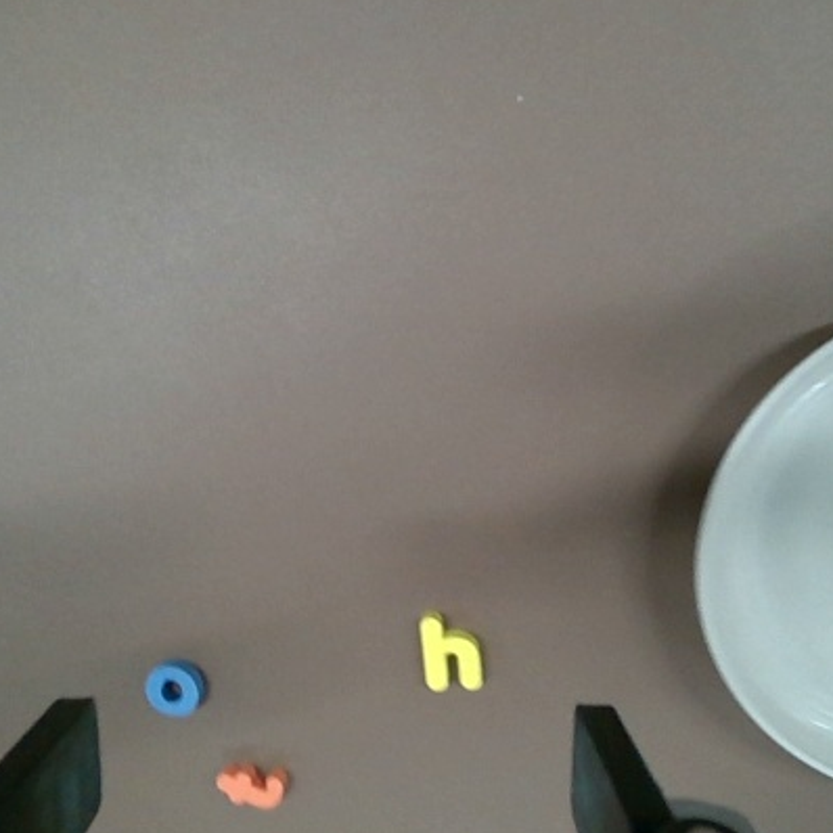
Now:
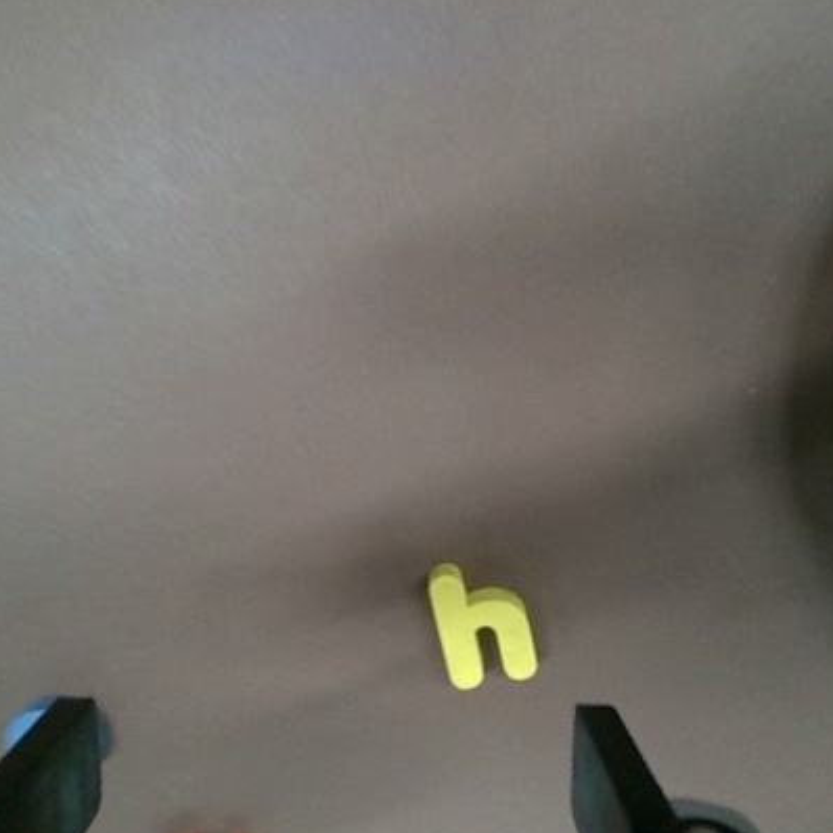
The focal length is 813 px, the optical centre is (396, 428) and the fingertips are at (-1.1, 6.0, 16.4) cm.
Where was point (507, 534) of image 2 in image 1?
[472, 593]
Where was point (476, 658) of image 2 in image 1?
[444, 672]
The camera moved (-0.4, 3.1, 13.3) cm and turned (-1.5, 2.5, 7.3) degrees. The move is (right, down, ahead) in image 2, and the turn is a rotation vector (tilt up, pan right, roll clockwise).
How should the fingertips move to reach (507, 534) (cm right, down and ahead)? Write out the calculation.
Match in image 1: (472, 593)
Lens distortion: small
Corrected for the turn = (472, 593) rotated by (1.5, -2.5, -7.3) degrees = (455, 562)
Parallax in x = 455 - 507 = -52 px
Pixels from centre = 455 - 396 = 59 px
Depth = (focal length · move right - pixels from centre · move ahead) / parallax = (813 · (-0.4) - 59 · 13.3) / (-52) = (-325.2 - 784.7) / (-52) = -1109.9 / (-52) = 21.3 cm
Right of the camera = (x - centre x) · depth / focal length = (507 - 396) · 21.3 / 813 = 2.9 cm
Down from the camera = (y - centre y) · depth / focal length = (534 - 428) · 21.3 / 813 = 2.8 cm
Offset = (right, down, depth) - fingertips = (2.9, 2.8, 21.3) - (-1.1, 6.0, 16.4) = (4.0, -3.2, 4.9) cm
Between the fingers? no
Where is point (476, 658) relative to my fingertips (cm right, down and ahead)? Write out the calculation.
Match in image 1: (444, 672)
Lens distortion: small
Corrected for the turn = (444, 672) rotated by (1.5, -2.5, -7.3) degrees = (437, 643)
Parallax in x = 437 - 476 = -39 px
Pixels from centre = 437 - 396 = 41 px
Depth = (focal length · move right - pixels from centre · move ahead) / parallax = (813 · (-0.4) - 41 · 13.3) / (-39) = (-325.2 - 545.3) / (-39) = -870.5 / (-39) = 22.3 cm
Right of the camera = (x - centre x) · depth / focal length = (476 - 396) · 22.3 / 813 = 2.2 cm
Down from the camera = (y - centre y) · depth / focal length = (658 - 428) · 22.3 / 813 = 6.3 cm
Offset = (right, down, depth) - fingertips = (2.2, 6.3, 22.3) - (-1.1, 6.0, 16.4) = (3.3, 0.3, 5.9) cm
Between the fingers? no
